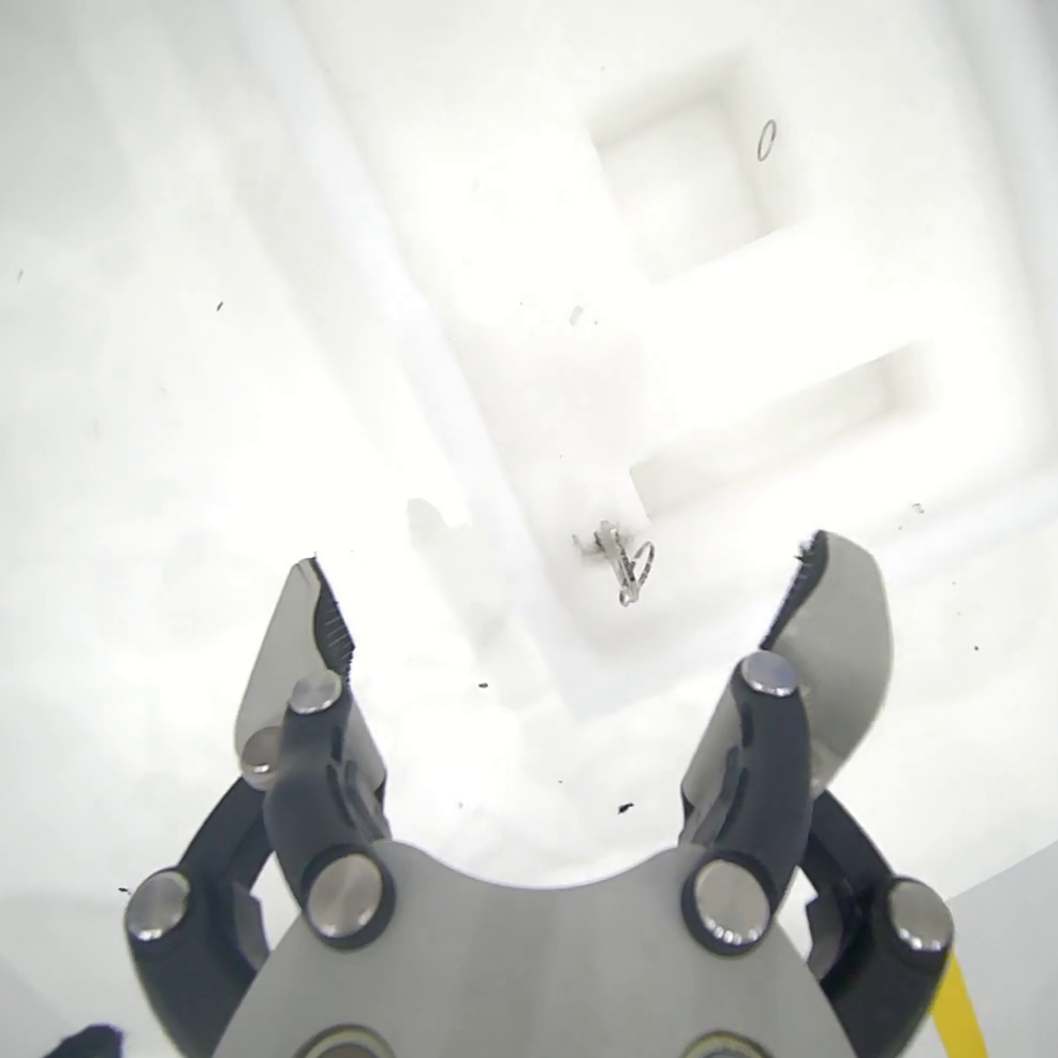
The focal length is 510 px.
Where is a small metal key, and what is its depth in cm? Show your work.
Location: (621, 557)
Edge pixels: (599, 525), (644, 584)
Size in the image = √((644 - 599)² + (584 - 525)²) = 74 px
Real size ≈ 2.5 cm
Distance = focal length × real size / size in the image = 510 × 2.5 / 74 = 17.2 cm
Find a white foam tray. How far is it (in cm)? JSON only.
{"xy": [959, 214], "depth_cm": 14.4}
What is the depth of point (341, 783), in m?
0.073
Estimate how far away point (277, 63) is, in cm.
15.8
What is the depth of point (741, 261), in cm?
15.0
